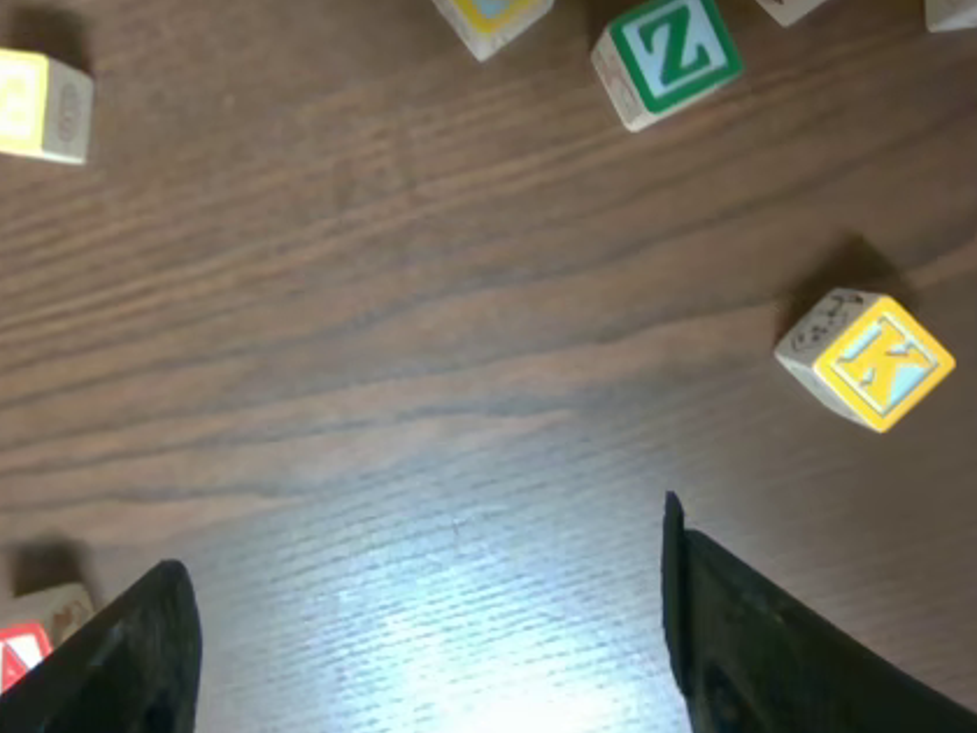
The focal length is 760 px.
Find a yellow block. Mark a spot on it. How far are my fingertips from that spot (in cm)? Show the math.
Where the fingertips would meet: at (407, 613), depth ≈ 9.5 cm
Yellow block: at (885, 364), depth ≈ 21.9 cm
Ahead = object depth - fingertip depth = 21.9 - 9.5 = 12.4 cm
Right of the fingertips ≈ 13.9 cm
Down from the fingertips ≈ -2.7 cm
Distance = √(ahead² + right² + down²) = √(12.4² + 13.9² + (-2.7)²) = 18.8 cm
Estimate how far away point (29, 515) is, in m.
0.275
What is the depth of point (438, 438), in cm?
26.2
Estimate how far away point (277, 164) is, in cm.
25.5
